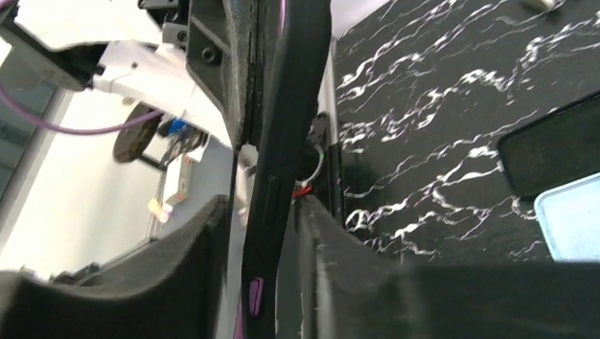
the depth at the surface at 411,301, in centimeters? 4.3
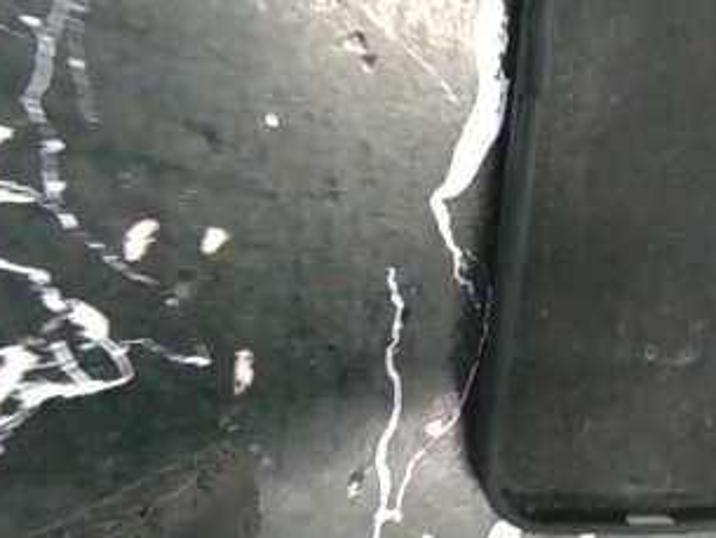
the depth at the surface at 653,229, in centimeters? 18.8
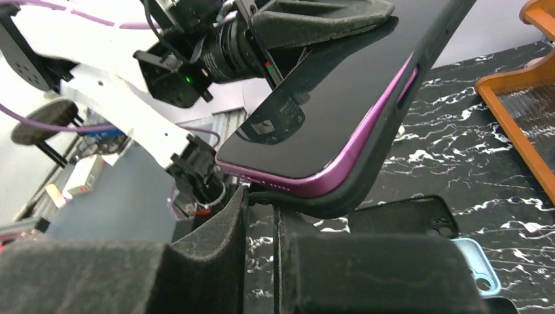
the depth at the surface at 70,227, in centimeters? 67.0
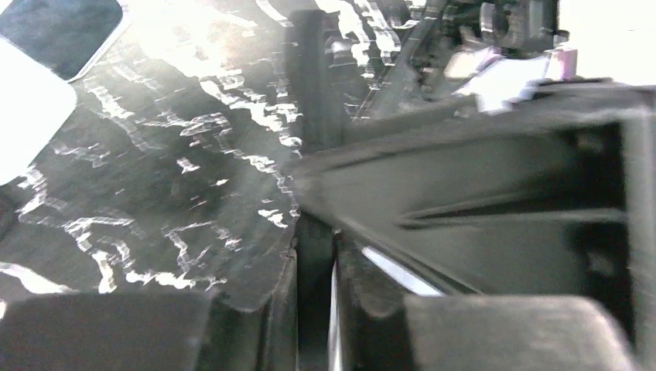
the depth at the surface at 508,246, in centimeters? 8.7
